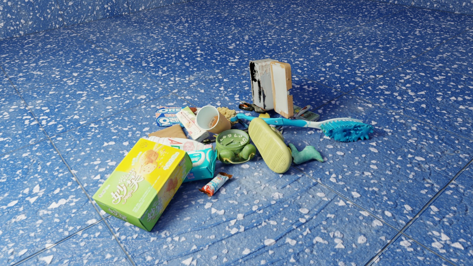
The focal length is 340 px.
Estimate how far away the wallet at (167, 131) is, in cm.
112.6
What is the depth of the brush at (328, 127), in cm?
109.2
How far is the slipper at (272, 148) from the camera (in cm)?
98.9
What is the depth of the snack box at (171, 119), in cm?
119.6
